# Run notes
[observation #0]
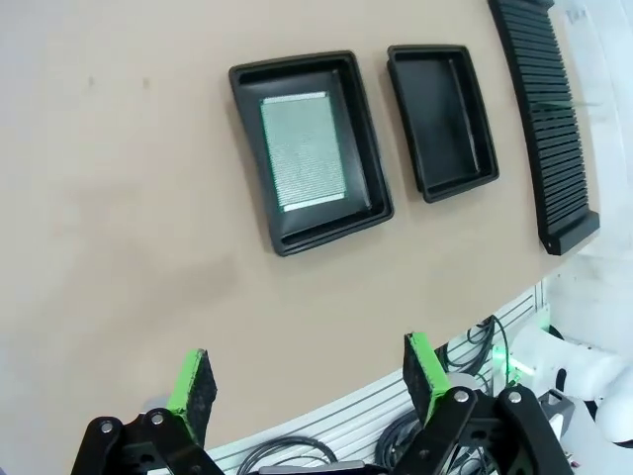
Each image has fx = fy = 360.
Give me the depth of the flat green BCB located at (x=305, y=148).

roughly 36.8 cm

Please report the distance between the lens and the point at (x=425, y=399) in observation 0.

roughly 10.7 cm

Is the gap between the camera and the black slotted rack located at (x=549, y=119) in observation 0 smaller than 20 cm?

no

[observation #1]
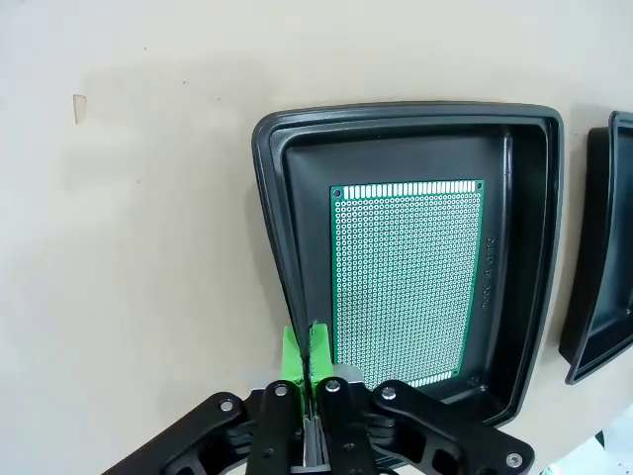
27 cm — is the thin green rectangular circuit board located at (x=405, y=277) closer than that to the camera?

yes

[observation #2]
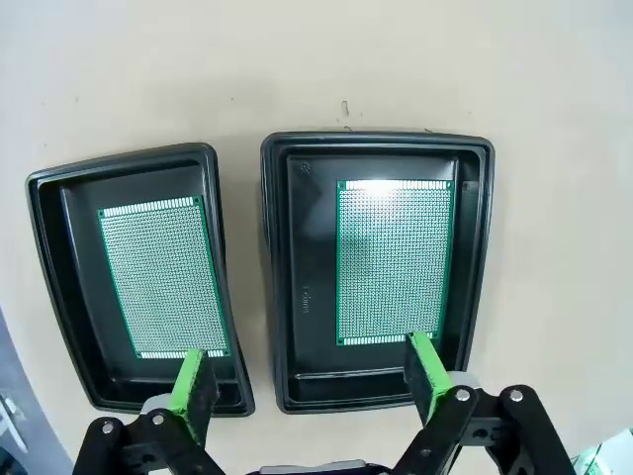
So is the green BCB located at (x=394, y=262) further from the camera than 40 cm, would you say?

no

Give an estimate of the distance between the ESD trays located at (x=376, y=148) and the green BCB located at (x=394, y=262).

roughly 7.9 cm

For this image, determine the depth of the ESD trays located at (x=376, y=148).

roughly 20.5 cm

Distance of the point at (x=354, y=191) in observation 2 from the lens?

roughly 22.5 cm

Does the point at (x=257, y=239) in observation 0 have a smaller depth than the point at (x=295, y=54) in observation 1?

no

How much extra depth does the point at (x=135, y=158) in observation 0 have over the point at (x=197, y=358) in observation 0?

roughly 18.3 cm

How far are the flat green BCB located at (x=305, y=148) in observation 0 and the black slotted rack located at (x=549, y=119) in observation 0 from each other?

roughly 44.7 cm

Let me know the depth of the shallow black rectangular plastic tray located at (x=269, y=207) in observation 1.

roughly 11.8 cm

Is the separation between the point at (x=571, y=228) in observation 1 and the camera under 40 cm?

yes

